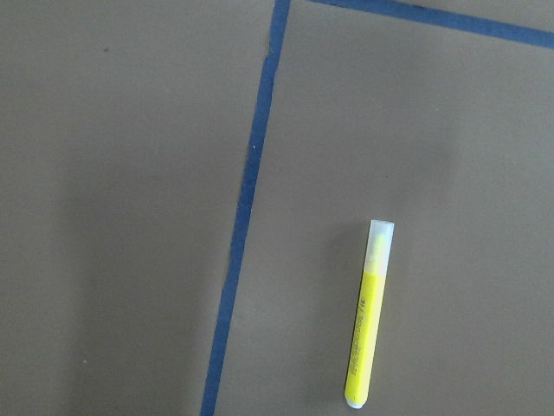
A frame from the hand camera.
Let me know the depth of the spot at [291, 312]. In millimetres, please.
Estimated at 285 mm.

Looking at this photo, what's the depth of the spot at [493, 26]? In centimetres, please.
Close to 26.5 cm.

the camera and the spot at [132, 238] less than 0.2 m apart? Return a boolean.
false

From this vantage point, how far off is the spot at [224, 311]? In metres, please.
Maybe 0.285 m.

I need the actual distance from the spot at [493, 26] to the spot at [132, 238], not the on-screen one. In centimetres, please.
They're about 28.4 cm apart.

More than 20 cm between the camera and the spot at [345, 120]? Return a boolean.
true

